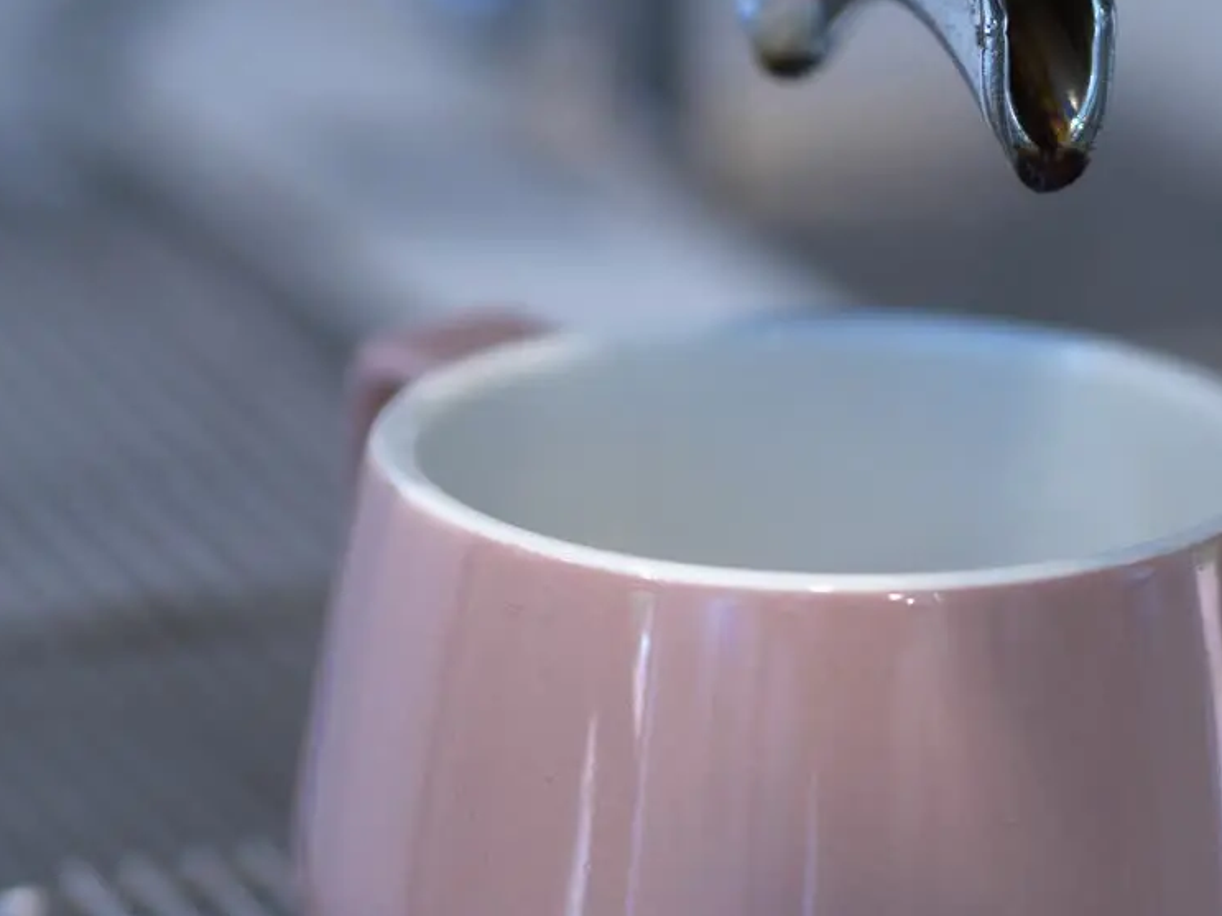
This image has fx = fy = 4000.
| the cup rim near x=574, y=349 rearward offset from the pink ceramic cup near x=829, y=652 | 5.0 cm. |
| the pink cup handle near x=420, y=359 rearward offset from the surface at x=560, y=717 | 5.4 cm. |
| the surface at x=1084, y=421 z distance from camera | 35.9 cm. |
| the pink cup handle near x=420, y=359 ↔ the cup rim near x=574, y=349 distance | 1.8 cm. |
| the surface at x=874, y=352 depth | 36.4 cm. |
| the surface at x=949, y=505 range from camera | 37.0 cm. |
